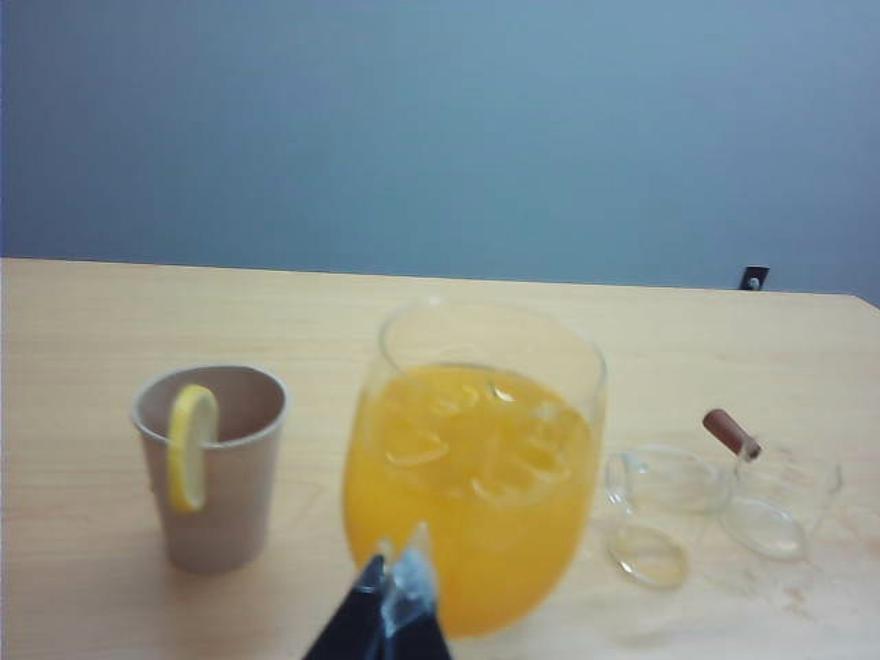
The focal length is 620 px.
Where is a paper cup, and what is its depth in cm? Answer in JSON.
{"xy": [212, 466], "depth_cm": 28.7}
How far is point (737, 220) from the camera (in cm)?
209.1
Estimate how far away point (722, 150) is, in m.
1.941
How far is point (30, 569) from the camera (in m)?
0.319
